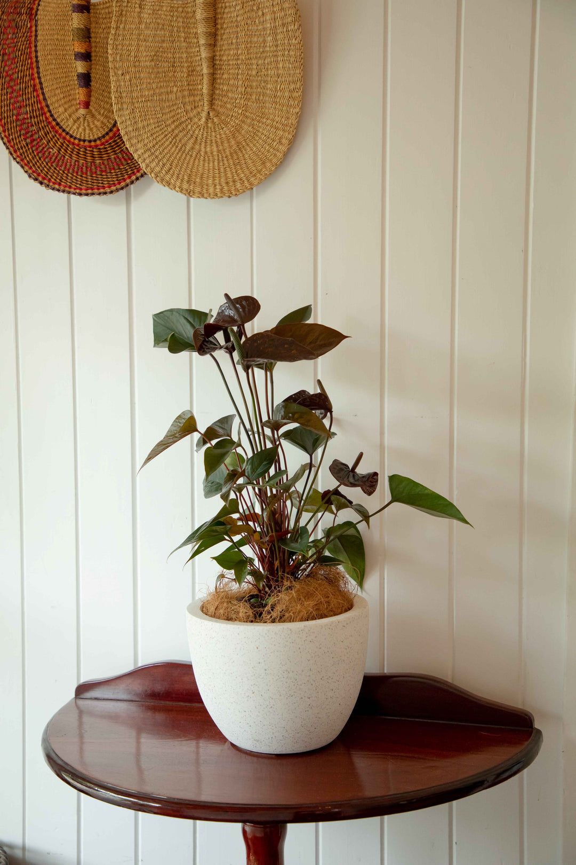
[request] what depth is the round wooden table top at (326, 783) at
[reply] 968 millimeters.
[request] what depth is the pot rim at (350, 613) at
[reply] 1042 millimeters.
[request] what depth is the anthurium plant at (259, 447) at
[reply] 1090 millimeters.
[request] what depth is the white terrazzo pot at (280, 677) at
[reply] 999 millimeters.
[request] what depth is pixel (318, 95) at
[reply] 1221 millimeters.
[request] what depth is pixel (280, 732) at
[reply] 1021 millimeters.
